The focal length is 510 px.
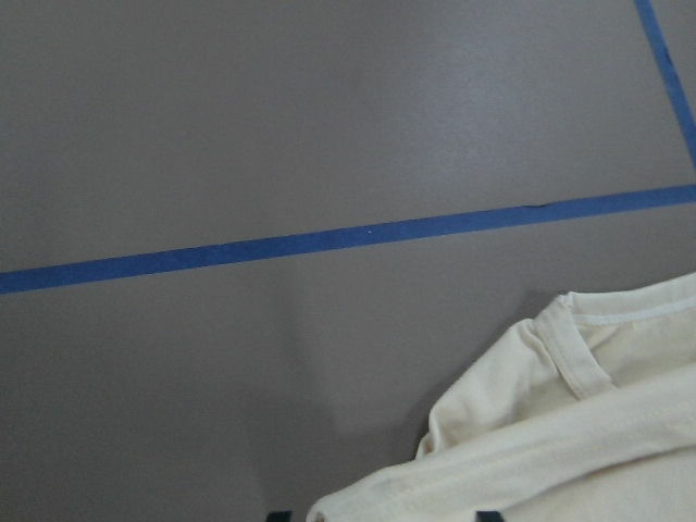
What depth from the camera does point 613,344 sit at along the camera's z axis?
0.770 feet

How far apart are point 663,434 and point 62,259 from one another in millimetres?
280

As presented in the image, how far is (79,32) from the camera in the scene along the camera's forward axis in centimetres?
26.2

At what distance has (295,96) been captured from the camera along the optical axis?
0.261m

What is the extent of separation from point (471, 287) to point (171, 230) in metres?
0.145

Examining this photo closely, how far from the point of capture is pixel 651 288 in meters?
0.244

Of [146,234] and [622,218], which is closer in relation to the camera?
[146,234]

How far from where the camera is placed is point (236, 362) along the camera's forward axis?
0.741 ft

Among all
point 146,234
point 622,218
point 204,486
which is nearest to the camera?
point 204,486

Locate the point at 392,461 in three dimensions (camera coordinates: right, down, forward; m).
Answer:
(0.019, 0.086, 0.220)

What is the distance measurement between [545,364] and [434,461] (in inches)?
2.65

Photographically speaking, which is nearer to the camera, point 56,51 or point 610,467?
point 610,467

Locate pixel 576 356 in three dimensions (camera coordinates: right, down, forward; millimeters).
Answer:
(104, 42, 230)

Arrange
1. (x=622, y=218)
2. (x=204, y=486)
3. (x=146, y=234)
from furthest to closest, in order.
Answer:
(x=622, y=218)
(x=146, y=234)
(x=204, y=486)

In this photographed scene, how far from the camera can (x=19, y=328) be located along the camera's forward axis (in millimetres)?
222

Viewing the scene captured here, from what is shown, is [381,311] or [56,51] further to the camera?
[56,51]

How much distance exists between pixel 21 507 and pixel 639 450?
0.262 metres

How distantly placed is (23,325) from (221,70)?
15.5 centimetres

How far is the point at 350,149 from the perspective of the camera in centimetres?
25.6

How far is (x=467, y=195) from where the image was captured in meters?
0.254

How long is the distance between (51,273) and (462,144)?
207mm

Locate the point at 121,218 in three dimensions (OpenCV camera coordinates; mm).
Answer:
(-107, -22, 239)

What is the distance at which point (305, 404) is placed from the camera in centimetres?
22.3
